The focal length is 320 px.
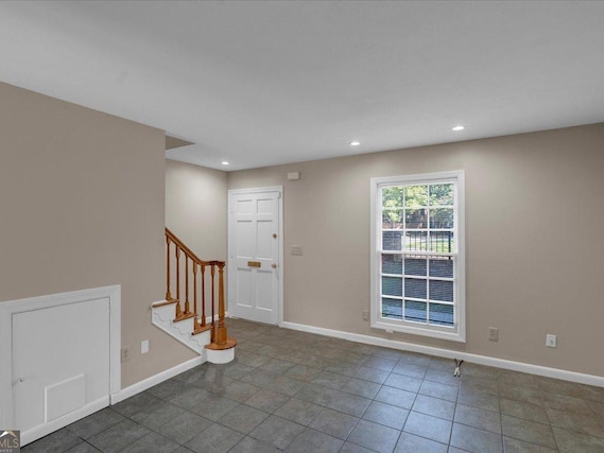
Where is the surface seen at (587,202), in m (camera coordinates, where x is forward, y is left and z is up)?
(3.18, -2.73, 0.23)

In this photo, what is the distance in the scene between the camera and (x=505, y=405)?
9.15 feet

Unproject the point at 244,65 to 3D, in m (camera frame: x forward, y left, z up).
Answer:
(1.96, 0.35, 0.98)

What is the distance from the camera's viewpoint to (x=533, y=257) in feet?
11.1

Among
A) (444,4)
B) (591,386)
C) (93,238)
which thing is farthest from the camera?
(591,386)

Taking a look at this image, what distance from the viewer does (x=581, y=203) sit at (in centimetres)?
320

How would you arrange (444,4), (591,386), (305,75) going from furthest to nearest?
(591,386) > (305,75) > (444,4)

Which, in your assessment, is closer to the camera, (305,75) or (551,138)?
(305,75)

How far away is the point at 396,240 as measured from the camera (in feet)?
13.6

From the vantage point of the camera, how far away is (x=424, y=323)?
12.9 ft

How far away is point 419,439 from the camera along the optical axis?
91.6 inches

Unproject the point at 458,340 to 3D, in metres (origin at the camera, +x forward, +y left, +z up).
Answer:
(3.72, -1.77, -1.29)

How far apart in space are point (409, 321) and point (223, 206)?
336 centimetres

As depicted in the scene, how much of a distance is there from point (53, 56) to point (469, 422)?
3.78 metres

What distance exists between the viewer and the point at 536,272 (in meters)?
3.38

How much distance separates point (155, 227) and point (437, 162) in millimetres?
3200

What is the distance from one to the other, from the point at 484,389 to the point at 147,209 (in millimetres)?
3592

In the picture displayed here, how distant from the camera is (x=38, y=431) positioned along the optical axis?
2.25 metres

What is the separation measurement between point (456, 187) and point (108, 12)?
3.56 meters

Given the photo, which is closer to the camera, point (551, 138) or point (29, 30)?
point (29, 30)

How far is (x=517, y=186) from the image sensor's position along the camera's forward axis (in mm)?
3458

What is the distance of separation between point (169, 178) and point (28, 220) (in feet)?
7.47

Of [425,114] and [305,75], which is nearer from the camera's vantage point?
[305,75]
